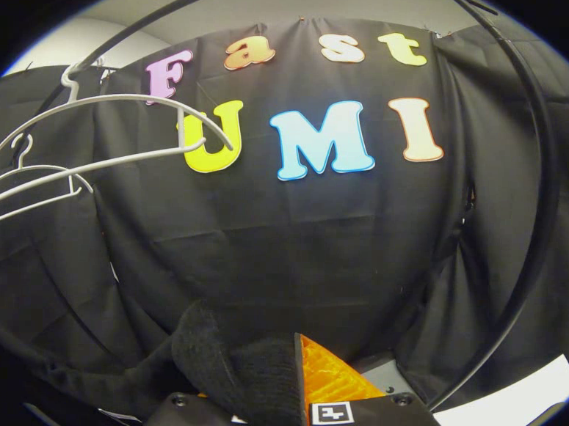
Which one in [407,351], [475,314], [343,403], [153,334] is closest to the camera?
[343,403]

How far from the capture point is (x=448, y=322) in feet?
2.250

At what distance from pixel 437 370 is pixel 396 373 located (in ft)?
0.817

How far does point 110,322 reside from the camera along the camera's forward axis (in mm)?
858

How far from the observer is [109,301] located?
90.6 cm

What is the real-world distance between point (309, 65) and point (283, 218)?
722mm

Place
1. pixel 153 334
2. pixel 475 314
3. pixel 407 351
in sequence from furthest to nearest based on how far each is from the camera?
pixel 153 334 → pixel 407 351 → pixel 475 314

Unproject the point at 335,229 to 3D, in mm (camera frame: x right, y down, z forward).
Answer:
(184, 67, 825)

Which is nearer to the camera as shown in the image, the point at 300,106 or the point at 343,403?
the point at 343,403

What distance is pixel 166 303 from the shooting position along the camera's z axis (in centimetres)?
97.6

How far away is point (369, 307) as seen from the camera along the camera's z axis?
831 mm

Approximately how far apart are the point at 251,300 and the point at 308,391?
91.2 centimetres

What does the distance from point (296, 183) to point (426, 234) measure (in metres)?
0.522

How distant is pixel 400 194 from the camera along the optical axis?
2.469ft

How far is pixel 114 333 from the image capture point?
0.842m

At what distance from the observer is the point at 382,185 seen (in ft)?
2.536

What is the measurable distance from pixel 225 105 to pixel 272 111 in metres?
0.208

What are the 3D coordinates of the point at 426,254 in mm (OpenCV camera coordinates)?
(544, 167, 766)

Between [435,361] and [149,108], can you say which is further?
[149,108]

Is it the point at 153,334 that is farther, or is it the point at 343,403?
the point at 153,334

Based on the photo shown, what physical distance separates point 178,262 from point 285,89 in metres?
0.938

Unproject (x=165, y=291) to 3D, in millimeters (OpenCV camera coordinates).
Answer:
(-582, 414, 974)

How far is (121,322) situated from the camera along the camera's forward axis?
922 mm
